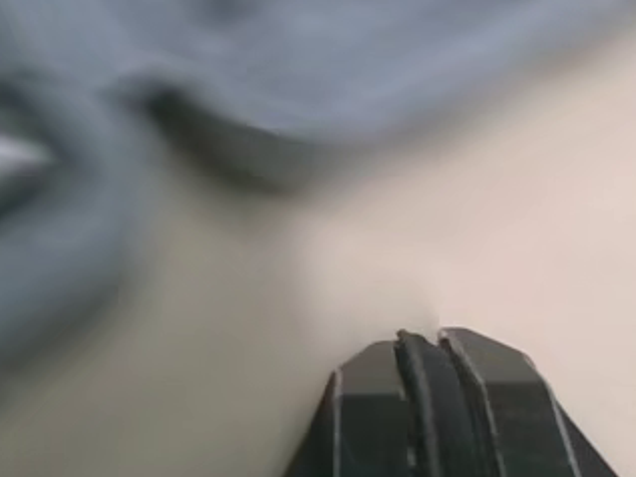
Question: Tell me how far into the scene the surface at <39, 235> sits, measured from the camera. (in metres) Use a full sentence.
Answer: Looking through the camera, the surface at <39, 235> is about 0.092 metres away.

Question: Judging from the image, how far is the surface at <237, 363> from the surface at <229, 351> (metres)? Use a full sentence.
Answer: The segment joining the surface at <237, 363> and the surface at <229, 351> has a length of 0.002 metres.

Question: How far is the surface at <229, 351> from where the picture was taken (metres)? Use a full sentence.
Answer: The camera depth at the surface at <229, 351> is 0.105 metres.

Question: Please report the distance between the lens and the surface at <612, 321>. (in metres) Use a full sentence.
Answer: The estimated depth of the surface at <612, 321> from the camera is 0.109 metres.

Question: How far do you reckon the surface at <39, 235> is from the surface at <129, 149> (metres)? Use a full sentence.
Answer: A straight line from the surface at <39, 235> to the surface at <129, 149> would be 0.014 metres long.

Question: Need depth of the surface at <237, 363> from the camera. (in metres) Use a full sentence.
Answer: The surface at <237, 363> has a depth from the camera of 0.105 metres.

